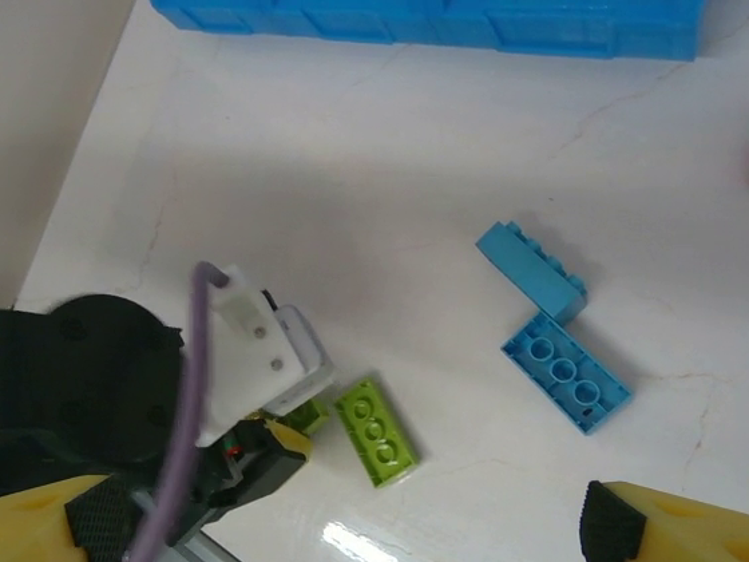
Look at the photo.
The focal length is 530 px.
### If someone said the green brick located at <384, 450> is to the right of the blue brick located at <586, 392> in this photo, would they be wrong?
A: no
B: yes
B

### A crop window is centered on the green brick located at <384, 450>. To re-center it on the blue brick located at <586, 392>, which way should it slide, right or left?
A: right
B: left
A

